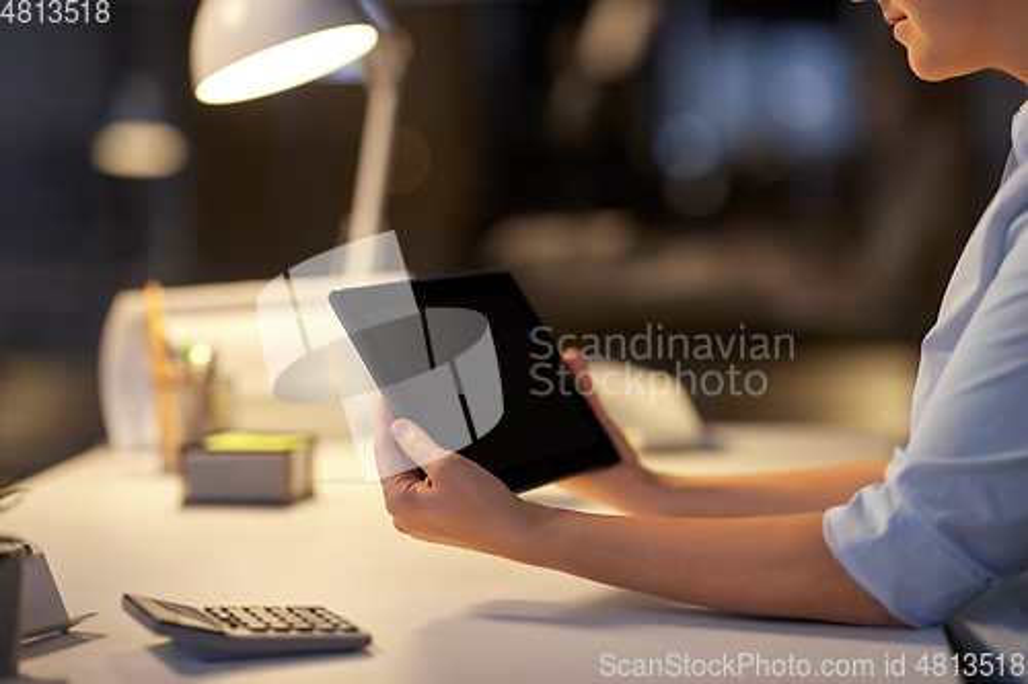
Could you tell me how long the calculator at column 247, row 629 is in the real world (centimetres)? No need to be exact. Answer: 15
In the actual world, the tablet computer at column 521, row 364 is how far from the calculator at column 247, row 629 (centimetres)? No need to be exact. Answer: 32
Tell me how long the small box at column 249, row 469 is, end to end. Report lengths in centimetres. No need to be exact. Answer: 11
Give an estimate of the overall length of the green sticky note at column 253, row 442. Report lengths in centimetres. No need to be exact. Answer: 9
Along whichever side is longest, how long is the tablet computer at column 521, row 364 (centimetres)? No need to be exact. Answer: 23
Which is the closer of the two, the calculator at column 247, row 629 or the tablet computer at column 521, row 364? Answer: calculator
